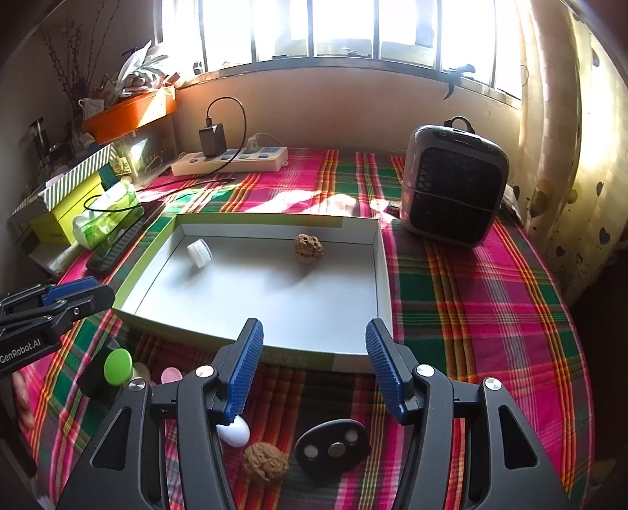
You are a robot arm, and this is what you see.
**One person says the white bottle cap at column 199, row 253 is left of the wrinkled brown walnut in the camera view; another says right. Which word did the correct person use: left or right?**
left

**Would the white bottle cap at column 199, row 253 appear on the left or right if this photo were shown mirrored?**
right

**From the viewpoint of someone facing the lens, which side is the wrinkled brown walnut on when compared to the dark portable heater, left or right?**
right

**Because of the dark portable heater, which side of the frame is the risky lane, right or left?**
right

